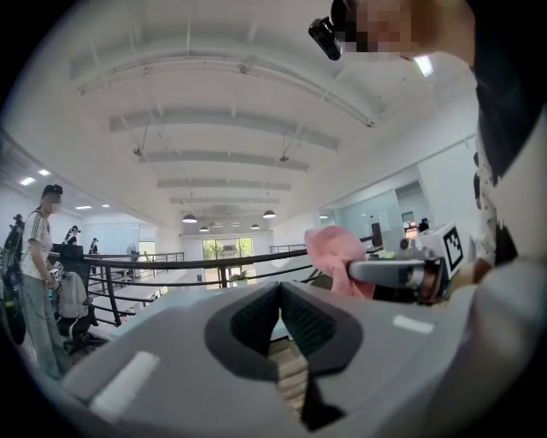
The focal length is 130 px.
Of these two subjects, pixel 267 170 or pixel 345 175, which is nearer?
pixel 345 175

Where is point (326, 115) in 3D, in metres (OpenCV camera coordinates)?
(1.106, -2.326, 2.318)

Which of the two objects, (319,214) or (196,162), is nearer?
(196,162)

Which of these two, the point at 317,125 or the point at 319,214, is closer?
the point at 317,125

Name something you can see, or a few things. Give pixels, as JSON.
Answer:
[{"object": "pink cloth", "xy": [338, 256]}]

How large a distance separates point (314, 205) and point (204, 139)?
13.913ft

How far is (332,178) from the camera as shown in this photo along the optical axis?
13.303 feet

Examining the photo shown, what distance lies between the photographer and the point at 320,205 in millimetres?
4654

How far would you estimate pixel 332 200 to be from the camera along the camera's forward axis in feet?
13.520

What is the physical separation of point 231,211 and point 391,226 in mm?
7175

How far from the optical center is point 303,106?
2.127 metres

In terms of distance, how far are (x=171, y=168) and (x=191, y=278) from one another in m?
6.349

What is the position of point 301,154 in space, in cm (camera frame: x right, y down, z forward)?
(76.9, -207.9, 385.2)

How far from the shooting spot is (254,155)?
380.7 centimetres

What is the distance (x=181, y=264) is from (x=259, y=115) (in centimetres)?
299.7

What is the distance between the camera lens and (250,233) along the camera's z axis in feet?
22.386

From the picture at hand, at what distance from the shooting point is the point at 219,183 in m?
4.850

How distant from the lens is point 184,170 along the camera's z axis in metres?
3.802
